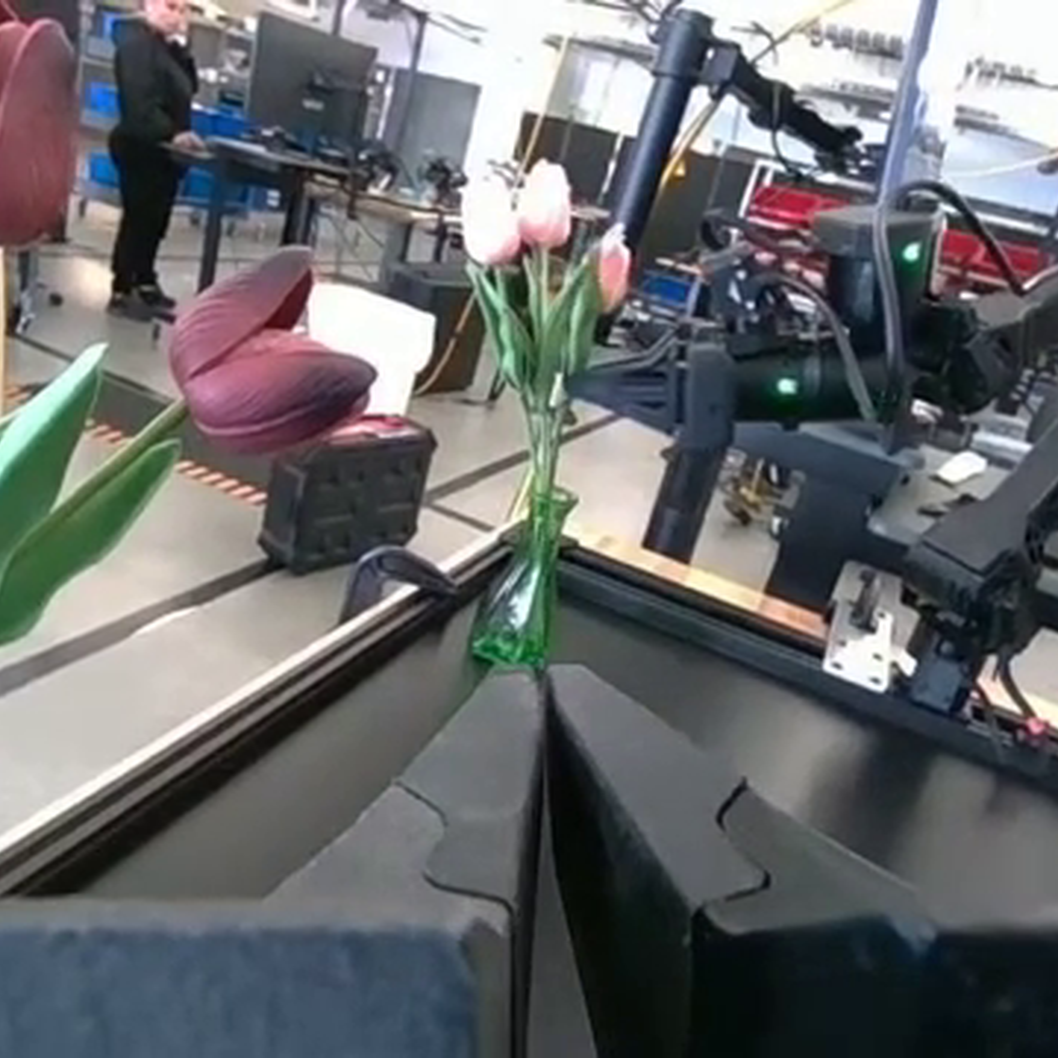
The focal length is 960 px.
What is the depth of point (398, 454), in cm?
267.2
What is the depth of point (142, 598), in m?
2.32
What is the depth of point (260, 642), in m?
2.26
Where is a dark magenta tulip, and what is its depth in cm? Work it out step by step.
Pixel: (277, 392)
Endpoints: (223, 284), (308, 442)
Size in the image = sqrt((308 - 223)**2 + (442 - 284)**2) = 179 px
True size ~ 4.2 cm
Distance from the camera = focal length * true size / size in the image = 960 * 4.2 / 179 = 22.5 cm
